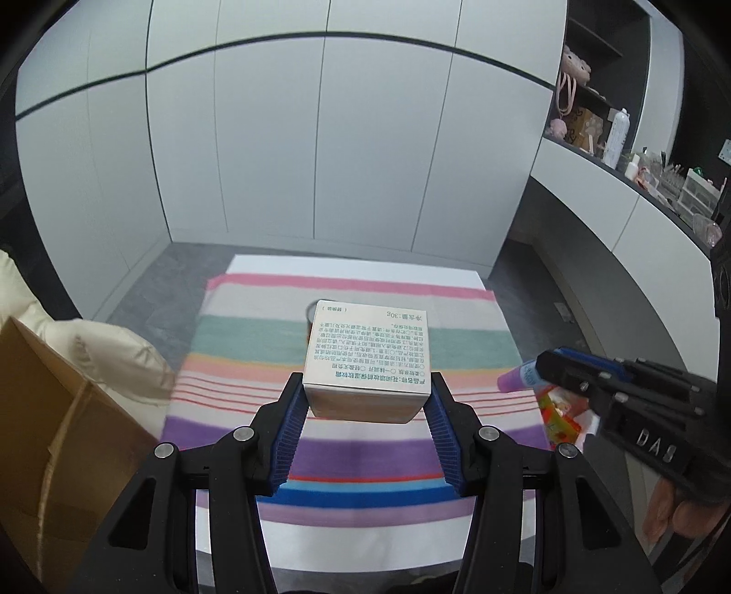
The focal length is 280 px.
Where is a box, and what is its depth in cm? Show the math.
Position in the image: (370, 357)
Endpoints: (305, 357), (429, 368)
Size in pixels = √((429 - 305)² + (368 - 357)²) = 124 px
Actual size ≈ 5.1 cm
Distance = focal length · actual size / size in pixels = 280 · 5.1 / 124 = 11.5 cm
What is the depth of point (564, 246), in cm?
141.1
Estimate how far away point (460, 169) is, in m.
1.005
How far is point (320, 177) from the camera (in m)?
1.090
